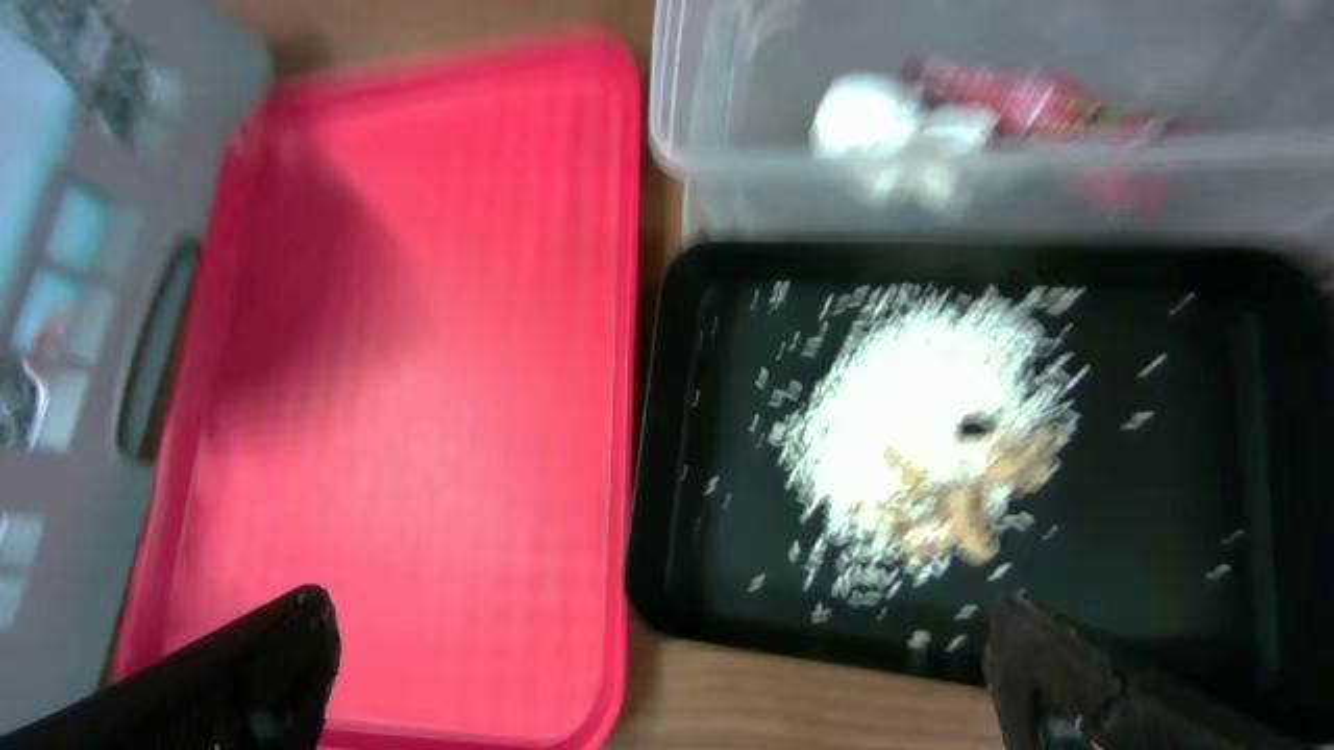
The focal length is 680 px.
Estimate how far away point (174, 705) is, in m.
0.064
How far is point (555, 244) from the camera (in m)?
0.390
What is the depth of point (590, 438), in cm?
35.5
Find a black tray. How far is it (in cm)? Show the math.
Pixel: (1224, 467)
Opposite edges: (976, 681), (1025, 246)
Size in the image = √((1025 − 976)² + (681 − 246)²) = 438 px
Physical size ≈ 18.9 cm
Depth = focal length × physical size / size in the image = 680 × 18.9 / 438 = 29.3 cm
